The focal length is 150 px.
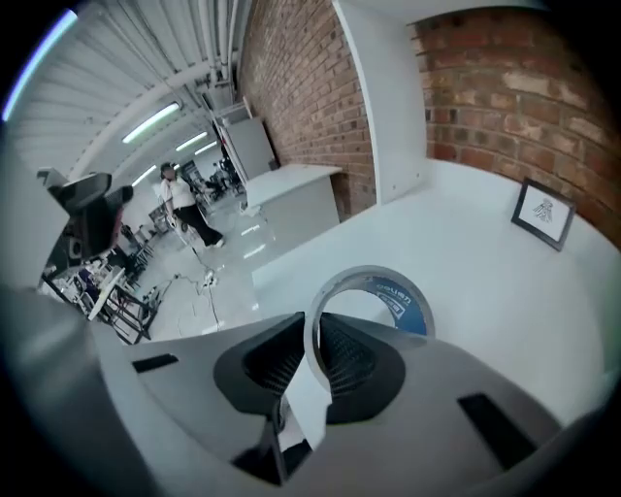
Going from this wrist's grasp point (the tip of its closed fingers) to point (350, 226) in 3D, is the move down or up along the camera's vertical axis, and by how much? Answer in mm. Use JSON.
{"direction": "up", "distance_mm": 95}

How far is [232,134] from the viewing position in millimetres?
1741

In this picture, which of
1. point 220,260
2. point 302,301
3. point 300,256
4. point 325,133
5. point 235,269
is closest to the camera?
point 302,301

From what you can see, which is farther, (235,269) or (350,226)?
(235,269)

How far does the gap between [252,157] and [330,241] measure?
2.391m

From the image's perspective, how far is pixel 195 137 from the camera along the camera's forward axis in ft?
9.540

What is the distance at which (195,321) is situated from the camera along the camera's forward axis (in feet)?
3.799

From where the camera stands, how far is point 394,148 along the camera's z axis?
307 millimetres

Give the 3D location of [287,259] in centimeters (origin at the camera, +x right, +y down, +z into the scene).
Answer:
(-5.2, 3.6, 32.6)

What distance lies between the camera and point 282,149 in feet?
6.073

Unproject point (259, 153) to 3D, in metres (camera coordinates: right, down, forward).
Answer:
(-0.816, -1.434, 2.063)

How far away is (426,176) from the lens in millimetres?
399

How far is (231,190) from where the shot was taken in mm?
4115

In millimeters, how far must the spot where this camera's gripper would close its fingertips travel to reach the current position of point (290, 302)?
145

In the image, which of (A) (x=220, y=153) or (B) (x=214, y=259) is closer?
(B) (x=214, y=259)

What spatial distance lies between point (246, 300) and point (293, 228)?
2.714 feet

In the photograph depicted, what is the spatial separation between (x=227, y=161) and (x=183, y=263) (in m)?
3.185

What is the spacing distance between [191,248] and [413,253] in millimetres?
3378

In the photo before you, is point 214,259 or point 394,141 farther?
point 214,259

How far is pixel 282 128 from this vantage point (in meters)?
1.468

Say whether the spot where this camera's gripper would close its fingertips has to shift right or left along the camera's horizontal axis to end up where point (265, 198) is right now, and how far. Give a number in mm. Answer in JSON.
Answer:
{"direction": "left", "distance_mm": 263}

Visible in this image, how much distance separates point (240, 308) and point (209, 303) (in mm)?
458

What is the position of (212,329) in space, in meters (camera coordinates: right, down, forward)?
(-0.893, 0.780, 1.070)

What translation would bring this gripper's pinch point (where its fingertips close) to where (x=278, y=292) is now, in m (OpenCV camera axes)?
(-0.052, 0.039, 0.156)

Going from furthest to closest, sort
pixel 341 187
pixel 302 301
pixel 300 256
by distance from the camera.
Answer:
pixel 341 187
pixel 300 256
pixel 302 301

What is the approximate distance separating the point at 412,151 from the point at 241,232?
7.968 feet

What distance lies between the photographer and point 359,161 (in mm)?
780
